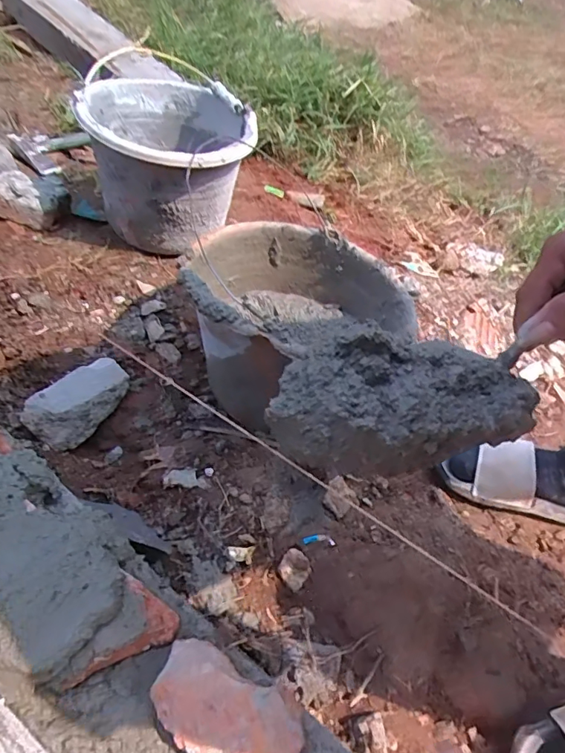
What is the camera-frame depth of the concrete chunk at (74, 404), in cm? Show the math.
Edge pixels: (35, 436), (121, 367)
True size across the view ~ 14.7 cm
Apparent size = sqrt((121 - 35)**2 + (436 - 367)**2) = 110 px
Focal length ~ 500 px
Depth = focal length * true size / apparent size = 500 * 14.7 / 110 = 66.8 cm
